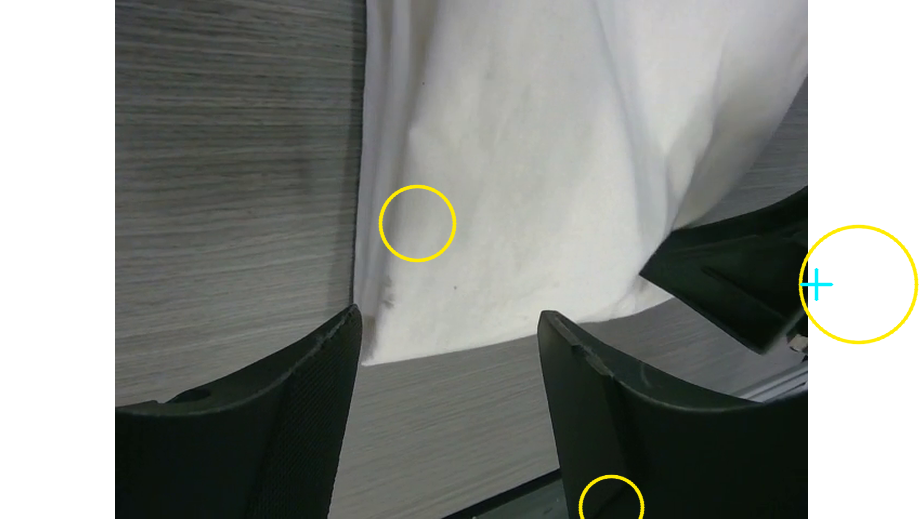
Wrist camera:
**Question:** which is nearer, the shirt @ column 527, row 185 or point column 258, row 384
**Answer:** Point column 258, row 384

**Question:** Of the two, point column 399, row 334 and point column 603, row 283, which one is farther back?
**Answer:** Point column 603, row 283

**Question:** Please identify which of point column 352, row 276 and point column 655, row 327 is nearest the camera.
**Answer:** Point column 352, row 276

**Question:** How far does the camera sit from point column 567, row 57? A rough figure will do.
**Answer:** 7 inches

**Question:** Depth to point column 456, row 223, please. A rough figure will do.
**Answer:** 7 inches

